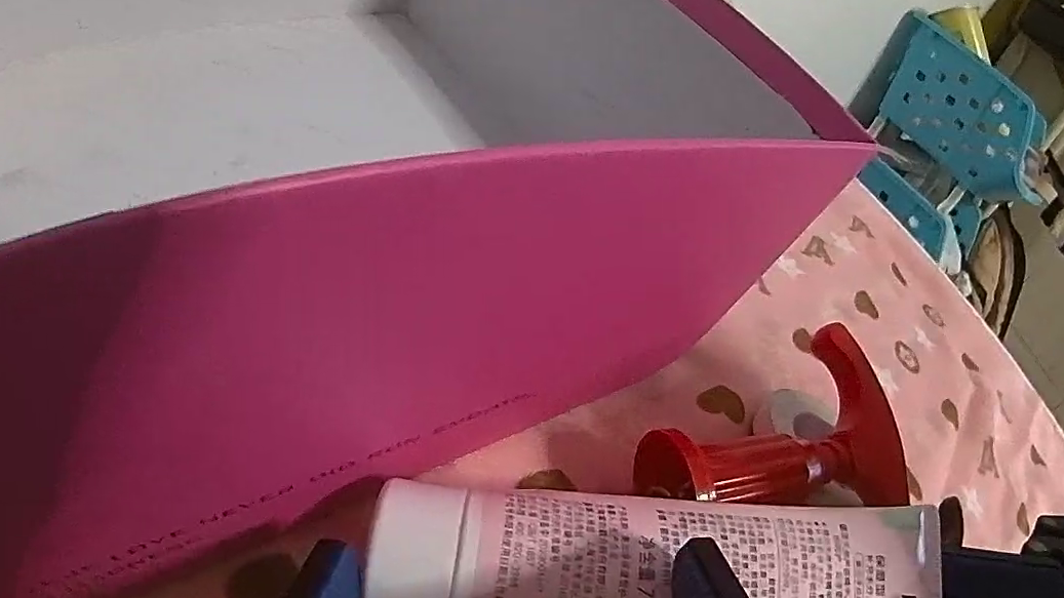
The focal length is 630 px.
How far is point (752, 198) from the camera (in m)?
0.124
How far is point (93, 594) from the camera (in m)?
0.103
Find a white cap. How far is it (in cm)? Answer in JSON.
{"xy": [409, 548], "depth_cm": 11.9}
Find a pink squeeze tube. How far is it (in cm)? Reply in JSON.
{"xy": [557, 575], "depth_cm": 12.1}
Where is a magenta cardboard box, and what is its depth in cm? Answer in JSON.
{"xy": [147, 187], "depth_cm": 17.5}
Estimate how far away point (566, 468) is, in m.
0.181
